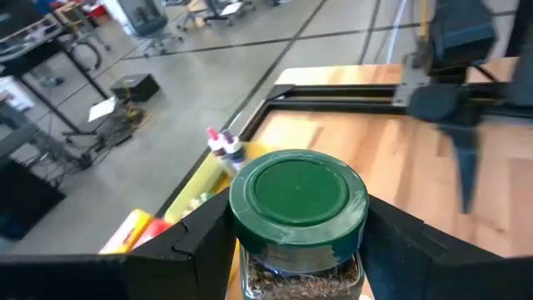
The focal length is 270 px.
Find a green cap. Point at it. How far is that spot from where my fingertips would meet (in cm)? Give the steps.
Where the fingertips would meet: pixel (293, 199), depth ≈ 11.0 cm
Green cap: pixel (298, 195), depth ≈ 8.8 cm
Ahead = object depth − fingertip depth = 8.8 − 11.0 = -2.2 cm
Right of the fingertips ≈ 0.0 cm
Down from the fingertips ≈ -0.5 cm
Total distance = √(ahead² + right² + down²) = √((-2.2)² + 0.0² + (-0.5)²) = 2.3 cm
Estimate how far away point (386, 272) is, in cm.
7.7
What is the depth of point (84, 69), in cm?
279.3
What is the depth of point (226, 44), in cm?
350.7
